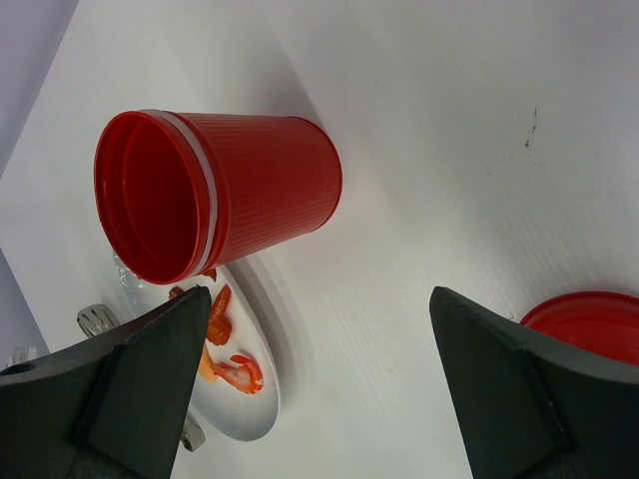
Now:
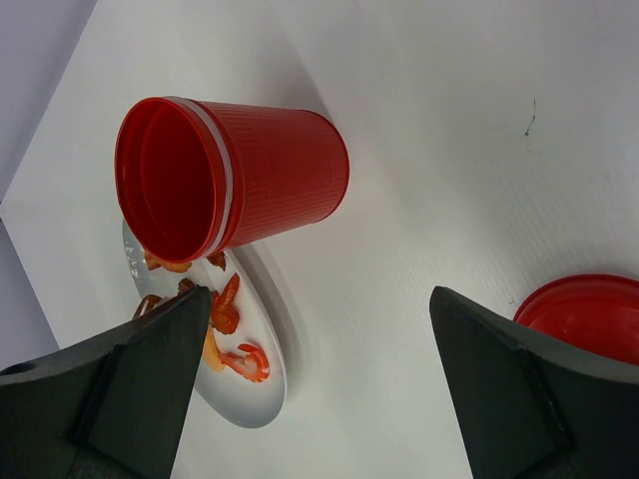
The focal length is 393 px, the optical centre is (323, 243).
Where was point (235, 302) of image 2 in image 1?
[227, 313]
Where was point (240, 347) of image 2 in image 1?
[232, 358]
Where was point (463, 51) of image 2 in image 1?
[460, 57]
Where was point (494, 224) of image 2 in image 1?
[493, 237]
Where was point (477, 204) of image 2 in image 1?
[475, 216]
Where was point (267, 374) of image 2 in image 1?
[260, 386]
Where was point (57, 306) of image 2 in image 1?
[47, 313]
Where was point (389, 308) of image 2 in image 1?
[385, 322]
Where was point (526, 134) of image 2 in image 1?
[526, 145]
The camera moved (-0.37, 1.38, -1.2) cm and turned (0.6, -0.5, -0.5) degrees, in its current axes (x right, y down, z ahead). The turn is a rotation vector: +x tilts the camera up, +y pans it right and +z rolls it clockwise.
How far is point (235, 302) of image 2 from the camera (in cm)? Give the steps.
In image 1: (227, 313)
Lens distortion: small
Without the rotation = (227, 313) rotated by (-0.6, 0.5, 0.5) degrees = (230, 316)
Parallax in y = 316 - 302 = 14 px
Pixels from centre = 316 - 243 = 73 px
Depth = (focal length * move down - pixels from centre * move ahead) / parallax = (393 * 1.38 - 73 * (-1.2)) / 14 = (542.34 - (-87.6)) / 14 = 629.94 / 14 = 45.0 cm
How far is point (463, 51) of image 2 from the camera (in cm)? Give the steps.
In image 1: (460, 57)
Lens distortion: small
Without the rotation = (460, 57) rotated by (-0.6, 0.5, 0.5) degrees = (465, 63)
Parallax in y = 63 - 51 = 12 px
Pixels from centre = 63 - 243 = -180 px
Depth = (focal length * move down - pixels from centre * move ahead) / parallax = (393 * 1.38 - (-180) * (-1.2)) / 12 = (542.34 - 216) / 12 = 326.34 / 12 = 27.2 cm
